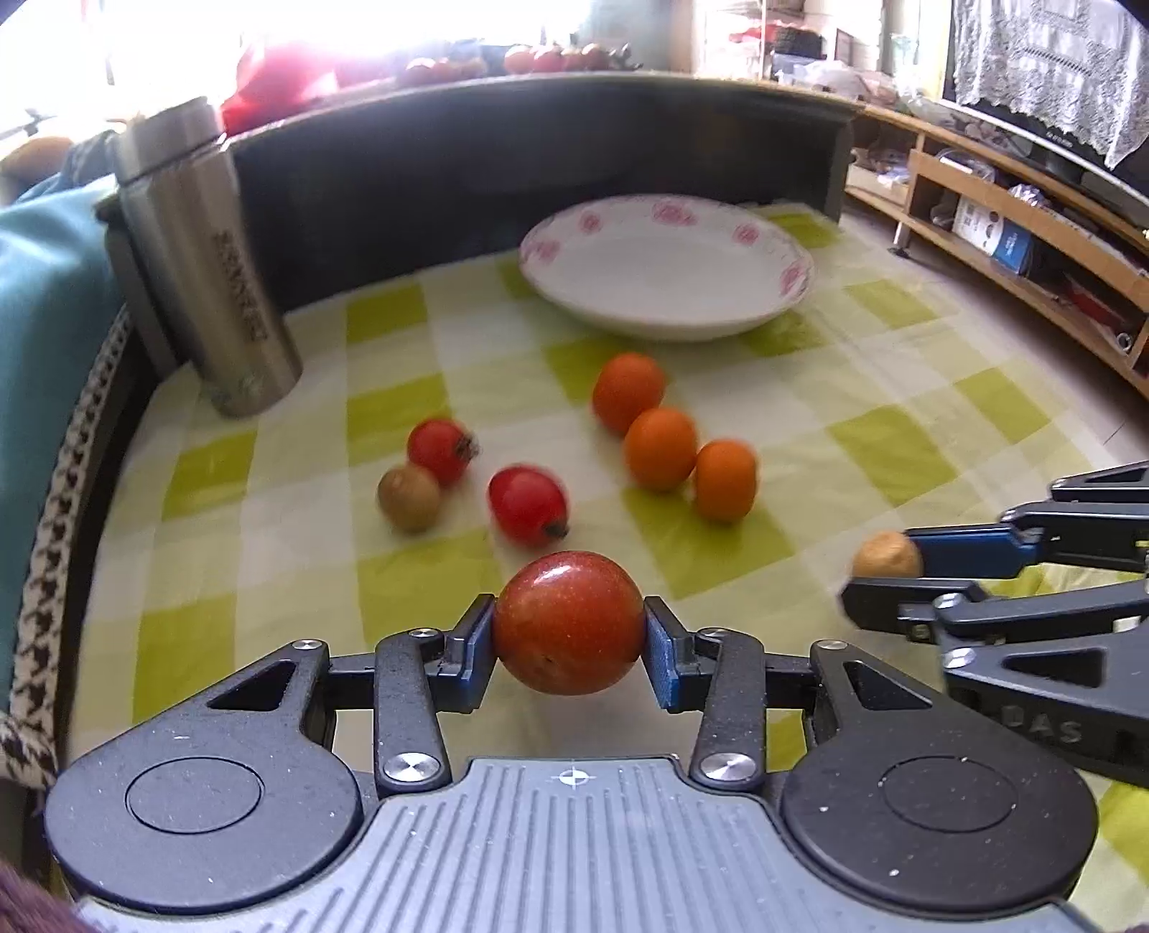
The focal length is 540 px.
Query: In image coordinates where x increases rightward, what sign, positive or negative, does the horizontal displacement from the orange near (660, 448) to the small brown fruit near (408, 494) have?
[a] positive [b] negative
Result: [b] negative
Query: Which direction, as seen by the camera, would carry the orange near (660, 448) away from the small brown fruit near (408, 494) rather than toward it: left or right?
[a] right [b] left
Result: [a] right
